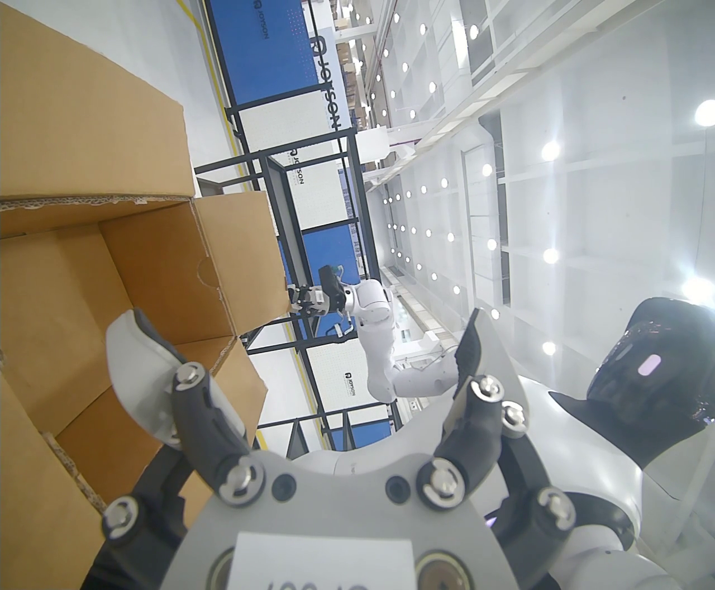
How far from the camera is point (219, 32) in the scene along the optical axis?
240.6 cm

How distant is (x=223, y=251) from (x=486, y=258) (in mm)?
6612

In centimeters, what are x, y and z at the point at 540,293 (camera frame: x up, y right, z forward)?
(11.7, 380.2, 499.5)

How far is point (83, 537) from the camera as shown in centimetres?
14.6

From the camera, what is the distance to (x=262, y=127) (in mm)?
2751

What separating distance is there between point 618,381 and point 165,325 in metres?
0.745

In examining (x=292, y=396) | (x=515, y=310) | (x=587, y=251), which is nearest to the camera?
(x=292, y=396)

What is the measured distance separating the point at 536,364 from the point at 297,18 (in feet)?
21.915

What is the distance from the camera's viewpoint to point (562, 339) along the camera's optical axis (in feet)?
15.366

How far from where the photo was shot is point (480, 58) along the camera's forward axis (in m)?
4.527

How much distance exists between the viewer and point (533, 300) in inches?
202.55

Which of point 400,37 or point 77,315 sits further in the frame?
point 400,37

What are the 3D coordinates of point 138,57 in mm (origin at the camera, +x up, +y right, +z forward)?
(1424, -1195, 1423)

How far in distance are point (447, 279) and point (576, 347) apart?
3214 millimetres

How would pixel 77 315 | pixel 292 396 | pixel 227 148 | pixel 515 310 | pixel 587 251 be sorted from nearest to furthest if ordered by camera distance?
pixel 77 315 < pixel 227 148 < pixel 292 396 < pixel 587 251 < pixel 515 310

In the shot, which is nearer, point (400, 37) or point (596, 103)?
point (596, 103)

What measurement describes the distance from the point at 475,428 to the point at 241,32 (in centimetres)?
366.6

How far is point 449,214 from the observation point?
652.7 centimetres

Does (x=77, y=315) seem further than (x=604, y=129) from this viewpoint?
No

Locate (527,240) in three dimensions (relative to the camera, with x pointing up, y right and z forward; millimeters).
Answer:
(1148, 3596, 5072)

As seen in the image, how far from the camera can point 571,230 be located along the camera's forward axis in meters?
4.290

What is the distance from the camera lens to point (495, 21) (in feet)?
13.094

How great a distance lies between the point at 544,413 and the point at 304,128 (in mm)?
3173
